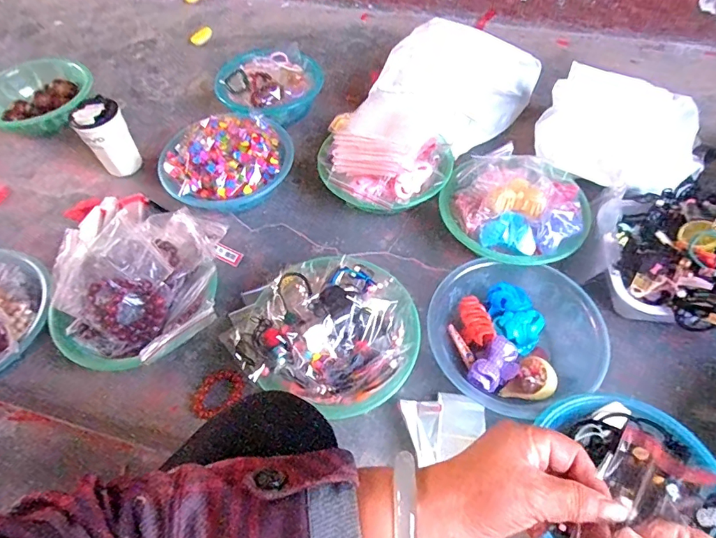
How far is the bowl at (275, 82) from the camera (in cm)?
98.6
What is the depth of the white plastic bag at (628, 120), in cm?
82.6
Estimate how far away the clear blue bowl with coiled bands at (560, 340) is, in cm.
66.2
